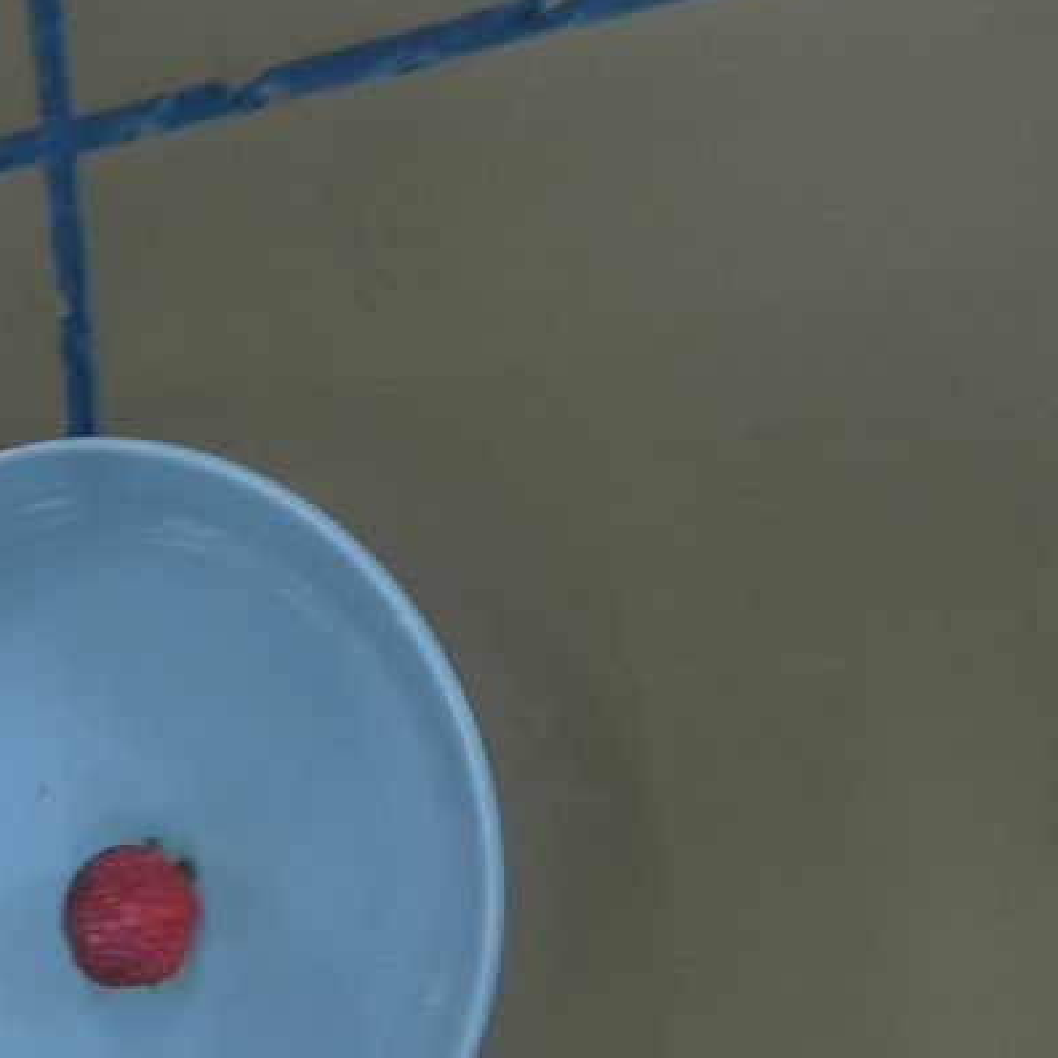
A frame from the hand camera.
Edge to edge, how wide is the strawberry? (Unit: millimeters) Answer: Approx. 31mm.
How much distance separates the camera from the plate at pixel 83,646? (Unit: millimeters) Answer: Approx. 308mm.
